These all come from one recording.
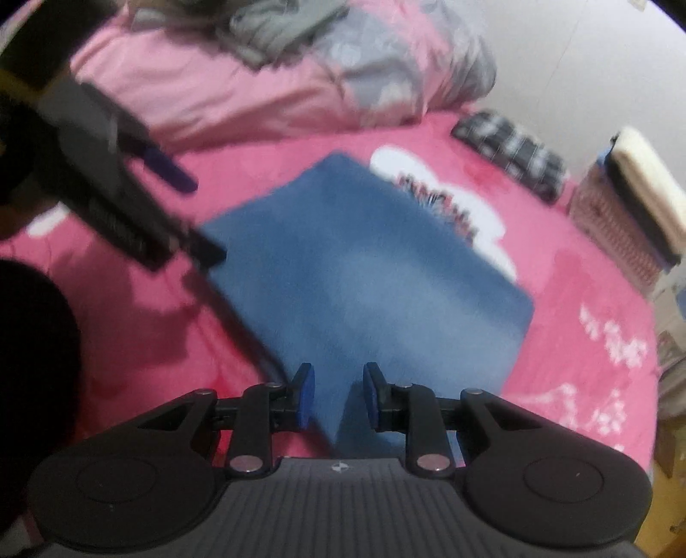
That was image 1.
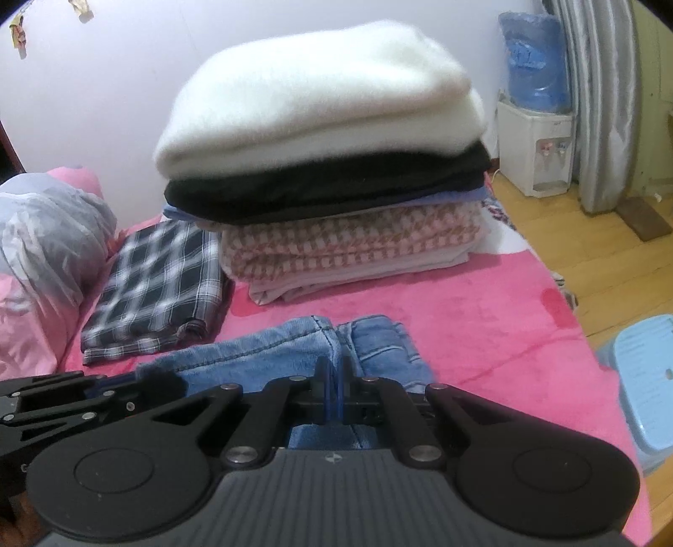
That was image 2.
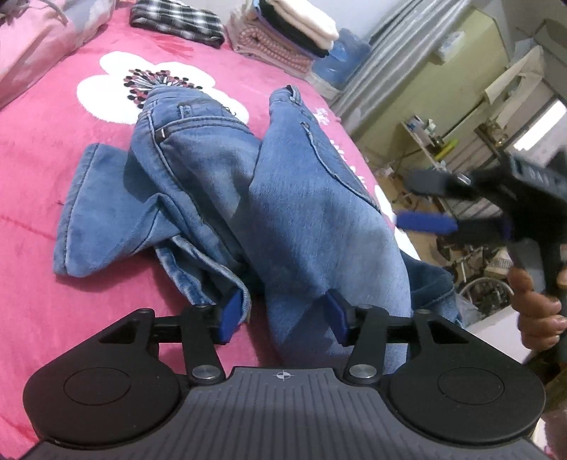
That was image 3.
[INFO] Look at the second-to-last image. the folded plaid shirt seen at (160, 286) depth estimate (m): 0.33
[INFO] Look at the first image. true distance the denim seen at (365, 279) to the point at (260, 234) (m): 0.08
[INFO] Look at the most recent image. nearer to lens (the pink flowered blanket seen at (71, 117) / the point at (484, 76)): pink flowered blanket seen at (71, 117)
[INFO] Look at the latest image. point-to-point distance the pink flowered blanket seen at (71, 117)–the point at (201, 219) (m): 0.18
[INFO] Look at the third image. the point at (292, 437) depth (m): 0.04
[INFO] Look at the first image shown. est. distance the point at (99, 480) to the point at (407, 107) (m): 0.53
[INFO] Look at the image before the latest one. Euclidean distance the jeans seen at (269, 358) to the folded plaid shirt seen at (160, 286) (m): 0.25
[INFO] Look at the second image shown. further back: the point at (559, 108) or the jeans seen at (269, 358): point at (559, 108)
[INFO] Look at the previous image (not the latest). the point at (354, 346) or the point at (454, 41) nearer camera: point at (354, 346)
